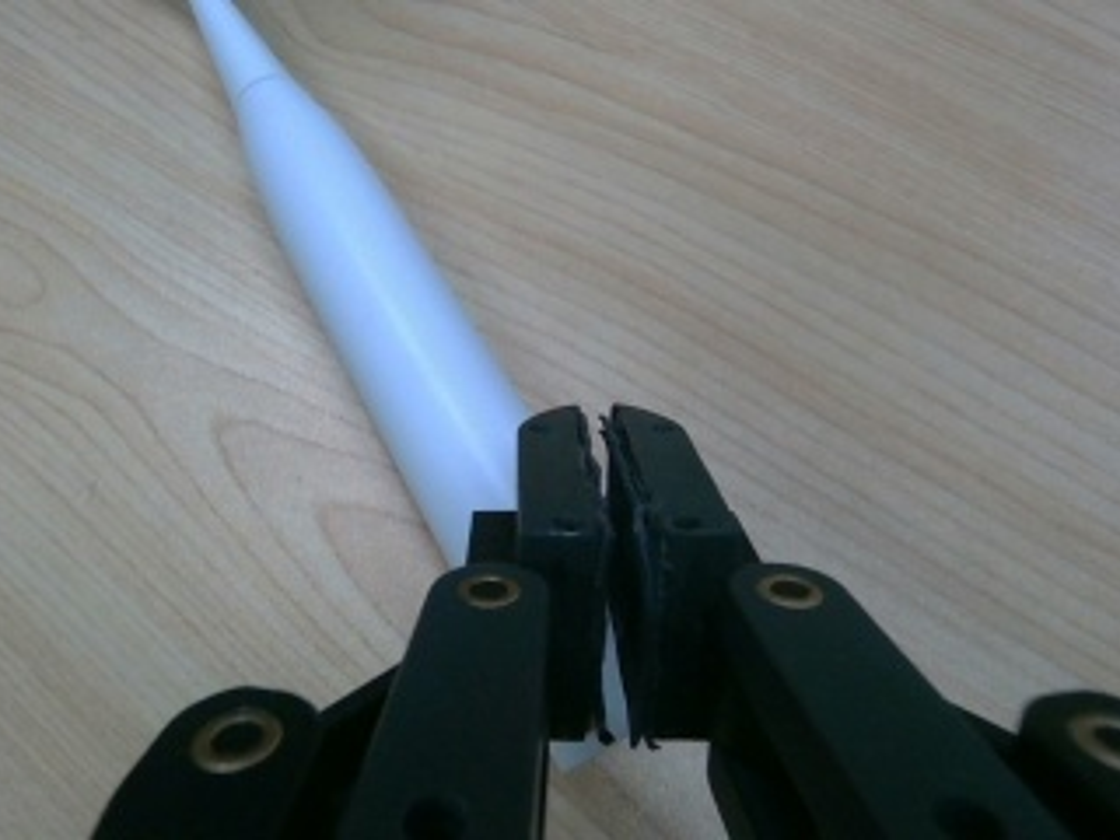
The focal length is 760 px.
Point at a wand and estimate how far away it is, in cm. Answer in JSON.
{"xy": [369, 292], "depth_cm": 14.3}
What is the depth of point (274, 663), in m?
0.132
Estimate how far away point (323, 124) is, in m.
0.165
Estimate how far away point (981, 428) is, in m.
0.150
